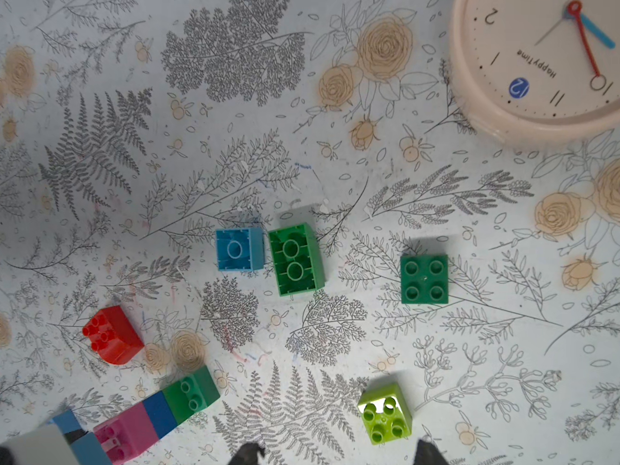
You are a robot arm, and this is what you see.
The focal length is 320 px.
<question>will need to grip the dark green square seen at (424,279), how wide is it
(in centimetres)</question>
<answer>3.1 cm</answer>
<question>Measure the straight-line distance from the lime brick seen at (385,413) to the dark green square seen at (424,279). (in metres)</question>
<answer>0.095 m</answer>
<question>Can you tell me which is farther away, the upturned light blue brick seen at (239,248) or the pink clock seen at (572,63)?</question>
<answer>The upturned light blue brick</answer>
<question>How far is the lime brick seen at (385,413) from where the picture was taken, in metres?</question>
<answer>0.230 m</answer>
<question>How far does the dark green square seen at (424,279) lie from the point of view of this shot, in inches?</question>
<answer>8.5 in</answer>
